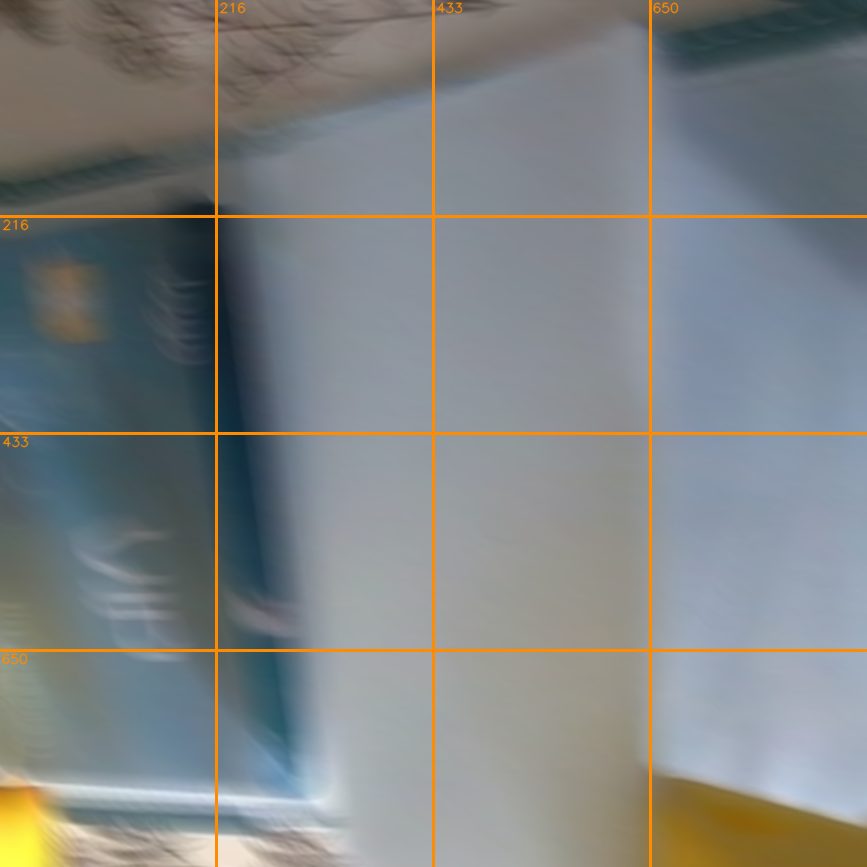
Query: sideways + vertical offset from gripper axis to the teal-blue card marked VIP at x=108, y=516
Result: Roughly 3.2 centimetres left and 0.6 centimetres up.
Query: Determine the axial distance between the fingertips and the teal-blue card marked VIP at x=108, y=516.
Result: Approx. 5.4 centimetres.
